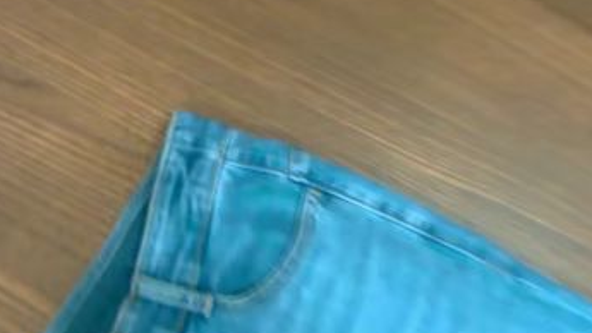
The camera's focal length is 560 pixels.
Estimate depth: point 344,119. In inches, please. Around 16.0 in.
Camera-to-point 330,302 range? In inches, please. Around 14.6 in.
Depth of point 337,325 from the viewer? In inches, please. Around 14.5 in.
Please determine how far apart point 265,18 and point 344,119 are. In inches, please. Around 3.8 in.
